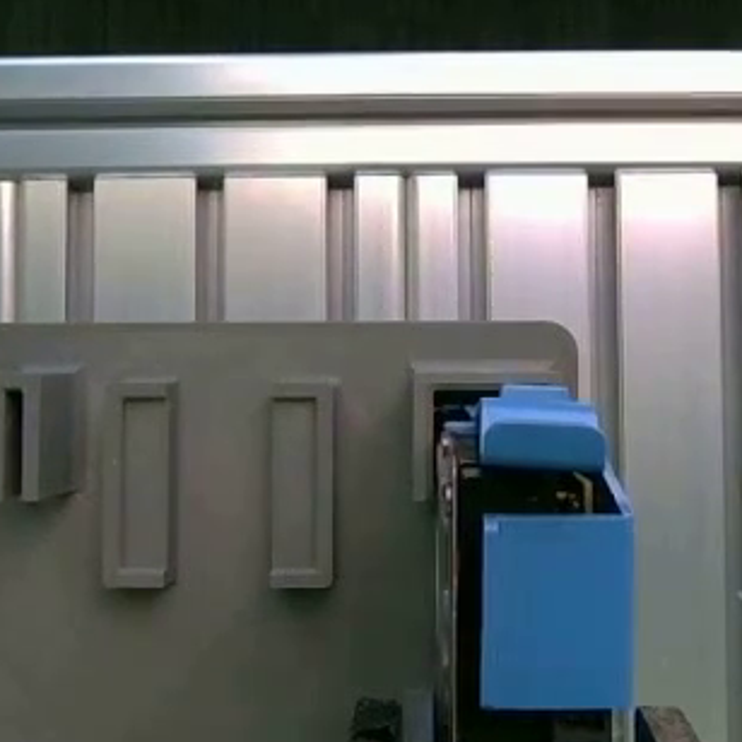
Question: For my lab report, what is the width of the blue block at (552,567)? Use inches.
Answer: 0.8 inches

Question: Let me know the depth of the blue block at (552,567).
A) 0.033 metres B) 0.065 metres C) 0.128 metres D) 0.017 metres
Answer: C

